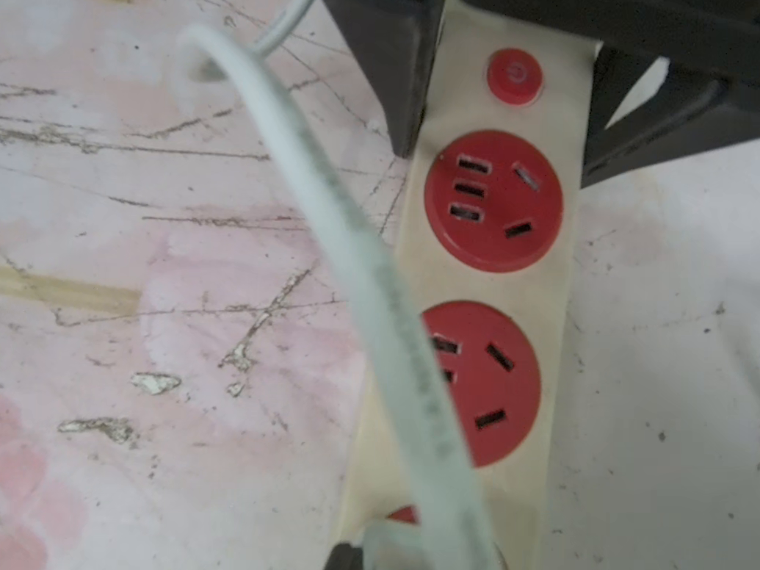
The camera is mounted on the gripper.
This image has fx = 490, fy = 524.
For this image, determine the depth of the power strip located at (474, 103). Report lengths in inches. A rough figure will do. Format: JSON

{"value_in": 5}

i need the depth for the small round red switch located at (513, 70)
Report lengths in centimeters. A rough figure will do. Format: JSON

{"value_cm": 14}

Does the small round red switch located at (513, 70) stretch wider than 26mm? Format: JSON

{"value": false}

